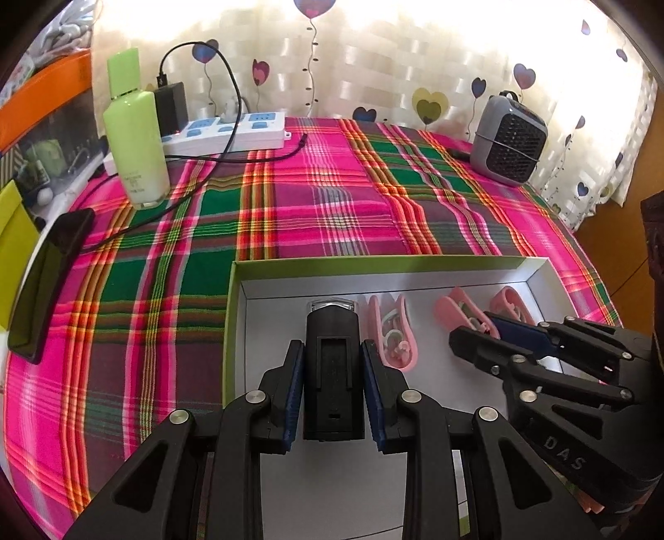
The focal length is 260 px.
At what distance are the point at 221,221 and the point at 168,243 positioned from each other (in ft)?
0.15

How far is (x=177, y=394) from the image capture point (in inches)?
4.35

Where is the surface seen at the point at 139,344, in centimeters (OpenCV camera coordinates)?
(-11.8, 3.8, 12.1)

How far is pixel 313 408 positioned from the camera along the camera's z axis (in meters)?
0.10

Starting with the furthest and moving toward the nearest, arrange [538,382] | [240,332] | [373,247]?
[373,247], [240,332], [538,382]

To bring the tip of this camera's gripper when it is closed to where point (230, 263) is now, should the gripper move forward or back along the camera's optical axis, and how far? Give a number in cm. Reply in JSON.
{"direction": "forward", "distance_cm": 3.2}

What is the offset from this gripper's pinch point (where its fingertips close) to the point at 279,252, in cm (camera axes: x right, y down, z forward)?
(-3.5, -5.5, 4.2)

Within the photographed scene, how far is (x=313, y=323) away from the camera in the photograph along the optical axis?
0.12 metres

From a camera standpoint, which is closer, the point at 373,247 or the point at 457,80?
the point at 373,247

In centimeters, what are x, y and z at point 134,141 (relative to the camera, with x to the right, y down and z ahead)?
(-15.9, -11.4, 13.6)

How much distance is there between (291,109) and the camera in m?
0.35

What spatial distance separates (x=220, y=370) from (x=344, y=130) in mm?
341

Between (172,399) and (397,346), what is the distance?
125 millimetres

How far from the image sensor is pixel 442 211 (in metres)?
0.23

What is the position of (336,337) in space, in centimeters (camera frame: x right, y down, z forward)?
(0.2, 2.4, 11.1)

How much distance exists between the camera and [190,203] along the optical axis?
0.640 feet

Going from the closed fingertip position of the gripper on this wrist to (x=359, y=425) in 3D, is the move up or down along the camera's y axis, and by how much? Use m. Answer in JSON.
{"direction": "down", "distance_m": 0.027}

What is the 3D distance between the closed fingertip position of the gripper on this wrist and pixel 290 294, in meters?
0.04

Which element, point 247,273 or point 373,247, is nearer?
point 247,273

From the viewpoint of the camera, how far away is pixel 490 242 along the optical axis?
0.21 m

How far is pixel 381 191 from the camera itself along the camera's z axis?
0.765ft

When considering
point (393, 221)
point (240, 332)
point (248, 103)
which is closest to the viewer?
point (240, 332)

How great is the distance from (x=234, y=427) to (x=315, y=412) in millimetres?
43

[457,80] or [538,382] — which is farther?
[457,80]

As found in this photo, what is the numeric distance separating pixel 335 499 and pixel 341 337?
0.08m

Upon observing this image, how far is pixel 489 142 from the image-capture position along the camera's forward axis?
10.35 inches

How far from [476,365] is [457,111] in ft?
1.56
